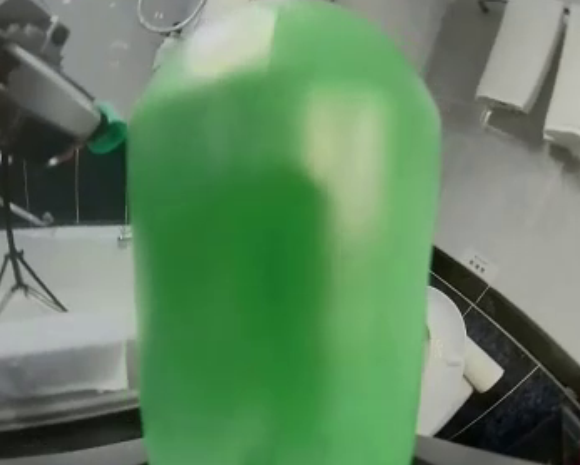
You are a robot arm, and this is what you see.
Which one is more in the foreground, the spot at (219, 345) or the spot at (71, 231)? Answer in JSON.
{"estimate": "spot at (219, 345)"}
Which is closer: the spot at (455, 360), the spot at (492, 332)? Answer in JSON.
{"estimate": "spot at (455, 360)"}
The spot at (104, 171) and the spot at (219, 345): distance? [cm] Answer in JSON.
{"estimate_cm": 130.0}
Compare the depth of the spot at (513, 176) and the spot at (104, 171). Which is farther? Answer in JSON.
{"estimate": "spot at (104, 171)"}
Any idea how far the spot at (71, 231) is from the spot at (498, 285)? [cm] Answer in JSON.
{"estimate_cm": 163.1}
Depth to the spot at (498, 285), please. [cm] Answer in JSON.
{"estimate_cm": 51.9}
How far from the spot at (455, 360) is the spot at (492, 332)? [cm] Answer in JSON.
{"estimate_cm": 22.8}
